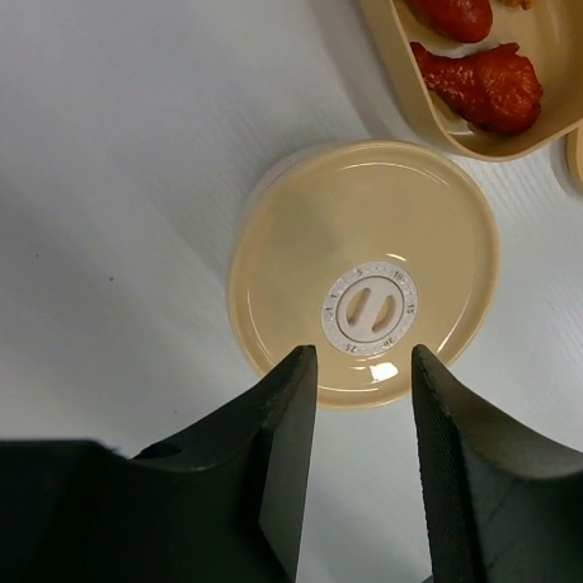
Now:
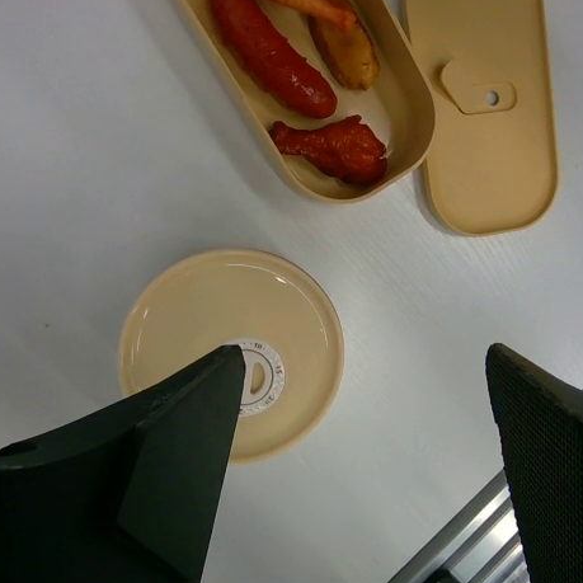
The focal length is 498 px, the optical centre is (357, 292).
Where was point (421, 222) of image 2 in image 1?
[553, 185]
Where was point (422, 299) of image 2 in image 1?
[537, 274]
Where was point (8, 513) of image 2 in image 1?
on the gripper
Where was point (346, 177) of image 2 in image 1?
[487, 123]
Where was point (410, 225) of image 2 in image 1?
[541, 187]
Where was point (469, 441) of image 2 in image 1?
[554, 427]
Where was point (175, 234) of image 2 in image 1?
[270, 175]
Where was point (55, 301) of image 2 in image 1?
[121, 247]
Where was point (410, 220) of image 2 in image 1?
[542, 181]
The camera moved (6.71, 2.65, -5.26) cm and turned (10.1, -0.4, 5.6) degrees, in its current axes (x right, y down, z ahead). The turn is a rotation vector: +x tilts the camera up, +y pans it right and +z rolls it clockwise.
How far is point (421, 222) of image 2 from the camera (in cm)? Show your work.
Match in image 1: (553, 185)
Lens distortion: small
Without the rotation = (553, 185) rotated by (-10.1, 0.4, -5.6) degrees = (545, 256)
Shift in x = 545 − 421 = 124 px
Pixels from centre = 545 − 357 = 188 px
Depth = (focal length × move right − pixels from centre × move ahead) ÷ shift = (498 × 6.71 − 188 × (-5.26)) ÷ 124 = (3341.58 − (-988.88)) ÷ 124 = 4330.46 ÷ 124 = 34.9 cm
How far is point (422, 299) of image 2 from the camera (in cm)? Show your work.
Match in image 1: (537, 274)
Lens distortion: small
Without the rotation = (537, 274) rotated by (-10.1, 0.4, -5.6) degrees = (544, 344)
Shift in x = 544 − 422 = 122 px
Pixels from centre = 544 − 357 = 187 px
Depth = (focal length × move right − pixels from centre × move ahead) ÷ shift = (498 × 6.71 − 187 × (-5.26)) ÷ 122 = (3341.58 − (-983.62)) ÷ 122 = 4325.2 ÷ 122 = 35.5 cm
